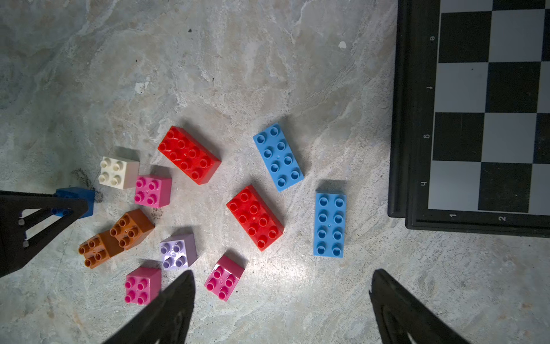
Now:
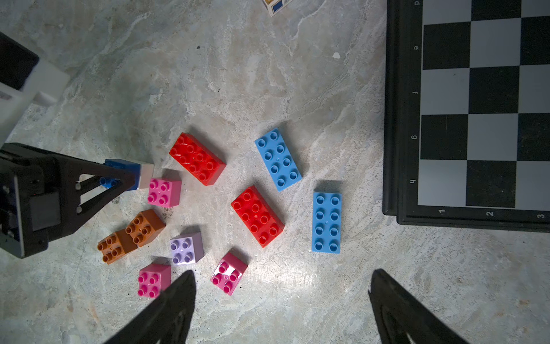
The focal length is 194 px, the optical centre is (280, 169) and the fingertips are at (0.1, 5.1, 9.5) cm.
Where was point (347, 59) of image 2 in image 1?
[354, 49]
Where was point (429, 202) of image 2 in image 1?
[439, 205]
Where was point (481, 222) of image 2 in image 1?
[494, 227]
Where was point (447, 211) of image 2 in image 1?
[458, 215]
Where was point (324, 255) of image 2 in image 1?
[325, 259]
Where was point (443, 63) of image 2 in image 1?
[460, 56]
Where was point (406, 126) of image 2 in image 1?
[418, 125]
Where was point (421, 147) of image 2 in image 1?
[434, 147]
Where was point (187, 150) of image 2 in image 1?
[178, 145]
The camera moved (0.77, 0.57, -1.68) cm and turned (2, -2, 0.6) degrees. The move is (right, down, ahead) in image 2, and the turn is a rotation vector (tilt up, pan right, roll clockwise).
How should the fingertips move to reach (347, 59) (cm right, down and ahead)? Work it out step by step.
Match in image 1: (354, 49)
Lens distortion: small
Corrected for the turn = (354, 49) rotated by (-2, 2, -0.6) degrees = (359, 56)
Shift in x = 359 - 347 = 12 px
Pixels from centre = 359 - 280 = 79 px
Depth = (focal length · move right - pixels from centre · move ahead) / shift = (194 · 0.77 - 79 · (-1.68)) / 12 = (149.38 - (-132.72)) / 12 = 282.1 / 12 = 23.5 cm
Right of the camera ≈ 8.2 cm
Down from the camera ≈ -12.5 cm
From the fingertips = (right, down, depth) - fingertips = (8.2, -12.5, 23.5) - (0.1, 5.1, 9.5) = (8.1, -17.6, 14.0) cm
Would the fingertips close on that exact spot? no
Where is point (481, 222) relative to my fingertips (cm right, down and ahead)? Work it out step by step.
Match in image 1: (494, 227)
Lens distortion: small
Corrected for the turn = (494, 227) rotated by (-2, 2, -0.6) degrees = (513, 235)
Shift in x = 513 - 481 = 32 px
Pixels from centre = 513 - 280 = 233 px
Depth = (focal length · move right - pixels from centre · move ahead) / shift = (194 · 0.77 - 233 · (-1.68)) / 32 = (149.38 - (-391.44)) / 32 = 540.82 / 32 = 16.9 cm
Right of the camera ≈ 17.7 cm
Down from the camera ≈ 4.3 cm
From the fingertips = (right, down, depth) - fingertips = (17.7, 4.3, 16.9) - (0.1, 5.1, 9.5) = (17.6, -0.8, 7.4) cm
Would the fingertips close on that exact spot? no
